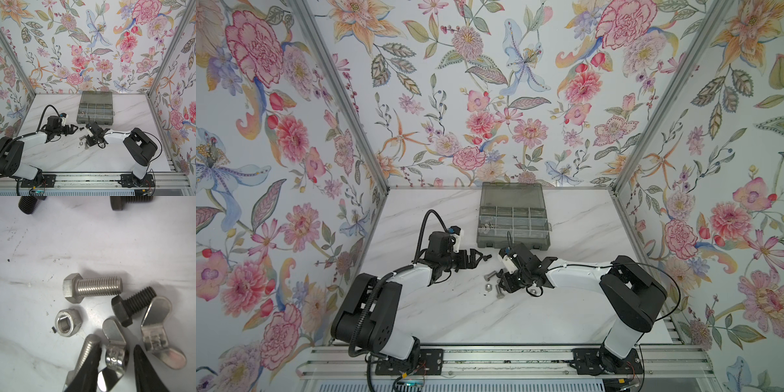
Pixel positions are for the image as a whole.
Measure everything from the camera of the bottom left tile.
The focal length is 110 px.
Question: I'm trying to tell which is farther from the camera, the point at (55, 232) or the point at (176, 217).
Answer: point at (55, 232)

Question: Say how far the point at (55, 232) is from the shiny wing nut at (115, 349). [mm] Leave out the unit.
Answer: 133

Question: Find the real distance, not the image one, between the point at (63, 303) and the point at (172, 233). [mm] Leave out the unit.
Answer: 125

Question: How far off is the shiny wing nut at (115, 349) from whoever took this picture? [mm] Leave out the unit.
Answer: 92

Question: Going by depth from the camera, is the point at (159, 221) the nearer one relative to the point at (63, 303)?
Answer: Yes

